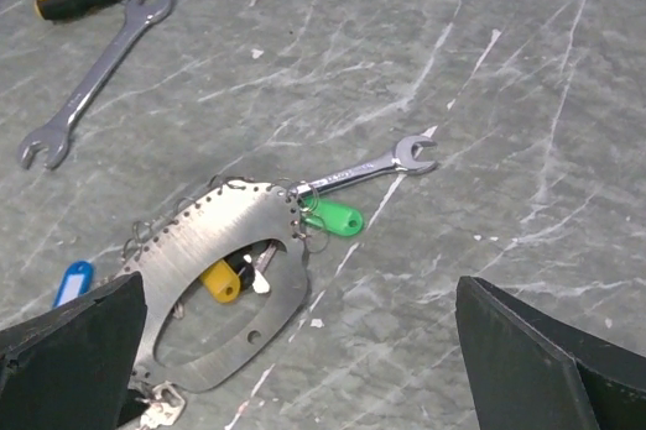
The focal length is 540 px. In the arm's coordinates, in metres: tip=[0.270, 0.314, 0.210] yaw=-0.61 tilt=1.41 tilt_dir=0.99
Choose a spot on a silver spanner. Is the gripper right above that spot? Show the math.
Silver spanner: at (51, 137)
Spot straight below the gripper: (377, 422)
Gap right in the picture ≈ -0.267 m
Gap up in the picture ≈ 0.238 m
Picture right, in the arm's axes = (cos(yaw), sin(yaw)) = (cos(-0.61), sin(-0.61)) = (0.820, -0.573)
Picture up, in the arm's axes = (-sin(yaw), cos(yaw)) = (0.573, 0.820)
Move = gap right × picture right + gap up × picture up = -0.267 × (0.820, -0.573) + 0.238 × (0.573, 0.820) = (-0.083, 0.348) m
New position = tip + move = (0.270, 0.314) + (-0.083, 0.348) = (0.187, 0.662) m
Length of the move = √((-0.083)² + 0.348²) = 0.358 m
Lined up (within 0.02 m)? 0.358 ≥ 0.02, so no
